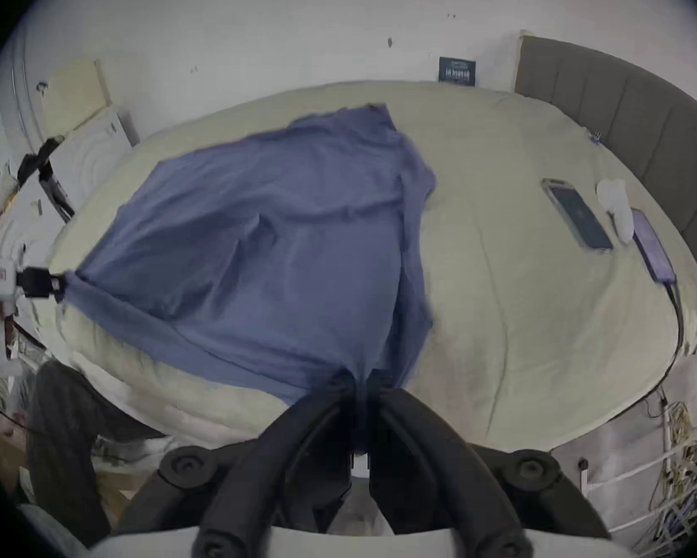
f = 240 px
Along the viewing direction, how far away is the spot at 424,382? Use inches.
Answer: roughly 6.6 inches
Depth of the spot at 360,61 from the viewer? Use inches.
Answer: roughly 29.6 inches
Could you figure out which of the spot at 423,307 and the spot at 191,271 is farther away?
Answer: the spot at 191,271
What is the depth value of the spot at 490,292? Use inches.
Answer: roughly 7.6 inches
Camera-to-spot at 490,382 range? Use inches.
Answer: roughly 6.2 inches
